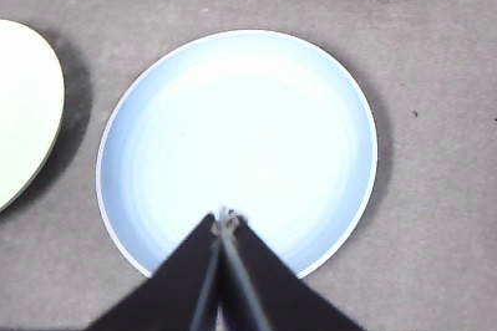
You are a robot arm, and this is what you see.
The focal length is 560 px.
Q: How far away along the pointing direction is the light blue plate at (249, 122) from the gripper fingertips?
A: ~28.9 cm.
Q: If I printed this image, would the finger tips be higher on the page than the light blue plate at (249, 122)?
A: No.
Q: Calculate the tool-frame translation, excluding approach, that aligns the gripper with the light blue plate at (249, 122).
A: Right by 1.6 cm, down by 8.4 cm.
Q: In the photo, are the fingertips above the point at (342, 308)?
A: Yes.
